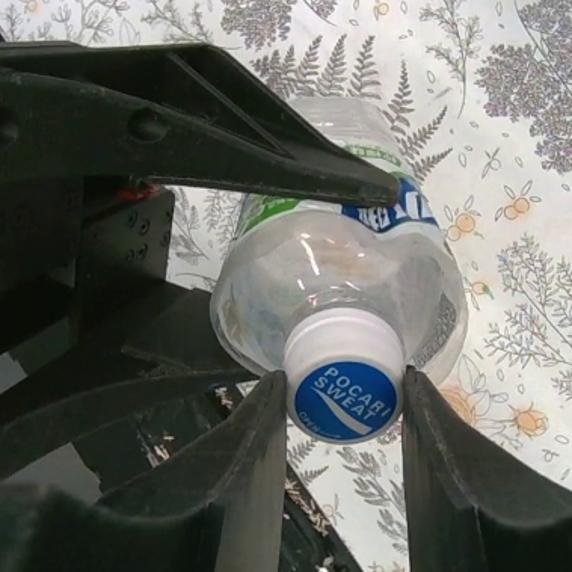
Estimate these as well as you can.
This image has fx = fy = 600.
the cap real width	3 cm.
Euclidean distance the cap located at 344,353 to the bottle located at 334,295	2 cm.
